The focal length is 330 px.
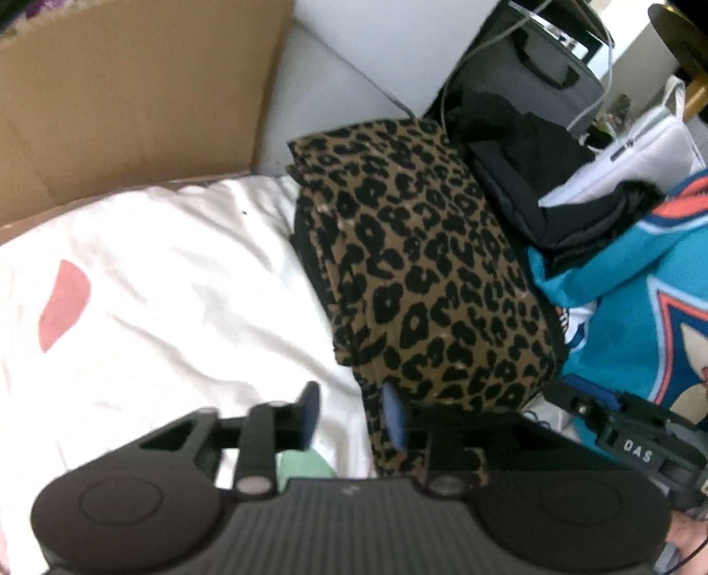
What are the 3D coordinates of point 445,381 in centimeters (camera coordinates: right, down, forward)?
(6.3, 5.0, 20.9)

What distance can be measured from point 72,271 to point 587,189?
1.784 ft

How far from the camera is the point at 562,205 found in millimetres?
312

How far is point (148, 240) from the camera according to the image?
23.8 centimetres

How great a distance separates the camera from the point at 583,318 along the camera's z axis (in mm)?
284

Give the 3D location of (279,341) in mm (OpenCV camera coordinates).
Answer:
(-54, 27, 245)

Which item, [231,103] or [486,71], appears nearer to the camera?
[231,103]

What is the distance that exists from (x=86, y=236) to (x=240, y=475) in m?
0.282

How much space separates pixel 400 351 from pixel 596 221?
0.251m

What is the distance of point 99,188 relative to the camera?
0.251 m

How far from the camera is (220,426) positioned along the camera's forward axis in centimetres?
8.6

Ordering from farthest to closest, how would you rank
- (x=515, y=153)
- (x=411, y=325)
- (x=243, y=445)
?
(x=515, y=153) > (x=411, y=325) > (x=243, y=445)

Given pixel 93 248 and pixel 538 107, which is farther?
pixel 538 107

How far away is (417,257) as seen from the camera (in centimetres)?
21.7

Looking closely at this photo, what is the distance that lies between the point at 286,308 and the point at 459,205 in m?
0.167

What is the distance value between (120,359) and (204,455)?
183mm

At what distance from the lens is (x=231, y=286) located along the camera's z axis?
0.250 meters

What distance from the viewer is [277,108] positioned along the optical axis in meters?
0.254

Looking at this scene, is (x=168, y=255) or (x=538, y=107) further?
(x=538, y=107)

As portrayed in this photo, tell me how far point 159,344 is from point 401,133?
0.917 ft

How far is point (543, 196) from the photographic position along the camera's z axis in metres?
0.371

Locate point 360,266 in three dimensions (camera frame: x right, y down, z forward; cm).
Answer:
(0.6, -2.5, 20.7)

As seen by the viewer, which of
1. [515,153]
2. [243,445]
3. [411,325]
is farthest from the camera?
[515,153]
